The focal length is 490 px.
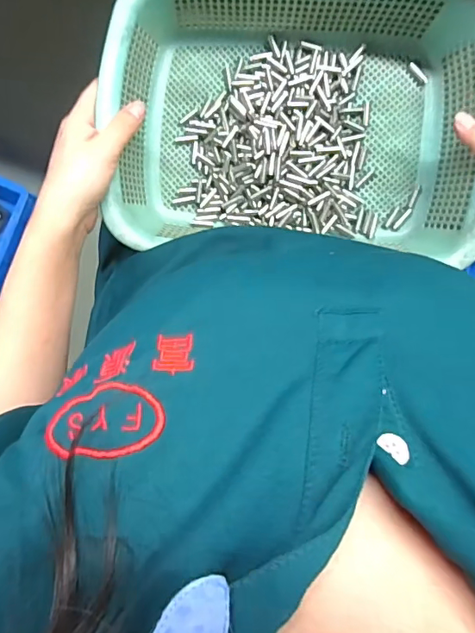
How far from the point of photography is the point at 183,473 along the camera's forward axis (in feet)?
0.61

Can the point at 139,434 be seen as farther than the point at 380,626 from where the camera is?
Yes

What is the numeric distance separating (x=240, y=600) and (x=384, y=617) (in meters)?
0.05

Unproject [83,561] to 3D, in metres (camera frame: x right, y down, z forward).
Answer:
(-0.052, 0.079, 0.173)

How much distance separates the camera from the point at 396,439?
0.631ft

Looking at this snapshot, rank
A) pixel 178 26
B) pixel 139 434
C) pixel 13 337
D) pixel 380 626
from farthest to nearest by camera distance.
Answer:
pixel 178 26
pixel 13 337
pixel 139 434
pixel 380 626

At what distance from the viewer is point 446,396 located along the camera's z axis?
20.5cm

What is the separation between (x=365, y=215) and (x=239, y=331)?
0.27 meters

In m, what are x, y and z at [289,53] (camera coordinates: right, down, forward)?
(0.045, -0.233, 0.406)

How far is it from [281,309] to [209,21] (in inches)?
12.60

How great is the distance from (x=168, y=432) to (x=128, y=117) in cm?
26.5

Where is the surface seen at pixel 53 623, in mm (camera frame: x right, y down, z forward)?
(-57, 91, 161)

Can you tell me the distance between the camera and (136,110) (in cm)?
36.5

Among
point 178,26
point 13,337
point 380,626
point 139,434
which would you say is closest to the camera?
point 380,626

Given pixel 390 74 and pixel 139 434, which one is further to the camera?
pixel 390 74

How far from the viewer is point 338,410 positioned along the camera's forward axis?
0.19 metres

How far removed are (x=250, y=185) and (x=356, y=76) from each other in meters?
0.13

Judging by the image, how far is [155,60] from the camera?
403mm

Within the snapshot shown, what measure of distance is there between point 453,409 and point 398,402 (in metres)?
0.02

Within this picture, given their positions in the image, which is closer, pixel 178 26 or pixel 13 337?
pixel 13 337

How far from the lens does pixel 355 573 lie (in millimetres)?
169

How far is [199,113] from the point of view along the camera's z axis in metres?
0.42

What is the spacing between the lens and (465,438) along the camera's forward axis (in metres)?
0.20
